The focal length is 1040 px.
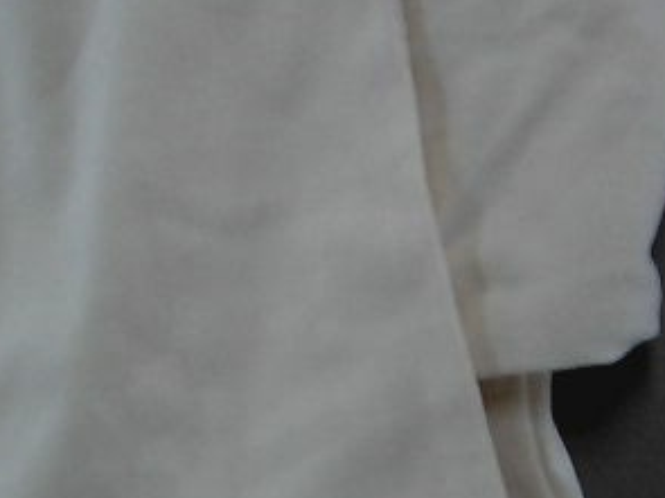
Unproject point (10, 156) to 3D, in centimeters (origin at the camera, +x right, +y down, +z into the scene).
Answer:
(-5.5, -1.6, 18.2)

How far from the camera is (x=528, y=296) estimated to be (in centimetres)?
16.2

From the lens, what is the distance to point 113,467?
0.168 meters

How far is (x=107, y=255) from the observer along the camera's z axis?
17.7cm

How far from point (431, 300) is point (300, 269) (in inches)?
0.88

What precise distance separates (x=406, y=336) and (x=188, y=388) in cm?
3.7

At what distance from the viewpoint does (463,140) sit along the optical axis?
0.166 metres

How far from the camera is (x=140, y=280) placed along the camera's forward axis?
0.577 ft

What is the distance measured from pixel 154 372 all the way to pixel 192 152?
0.037 metres

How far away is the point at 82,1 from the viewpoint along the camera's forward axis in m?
0.181

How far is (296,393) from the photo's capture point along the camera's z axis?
0.165 meters

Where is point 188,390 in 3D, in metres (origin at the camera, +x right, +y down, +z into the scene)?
(-0.023, 0.023, 0.170)

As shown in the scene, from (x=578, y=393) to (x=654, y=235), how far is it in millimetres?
28

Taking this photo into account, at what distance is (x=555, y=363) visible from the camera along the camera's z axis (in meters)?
0.159

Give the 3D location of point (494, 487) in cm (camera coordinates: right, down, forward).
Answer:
(2.5, 3.6, 15.7)

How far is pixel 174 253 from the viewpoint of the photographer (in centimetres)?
17.6

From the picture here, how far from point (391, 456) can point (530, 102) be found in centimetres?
6.0
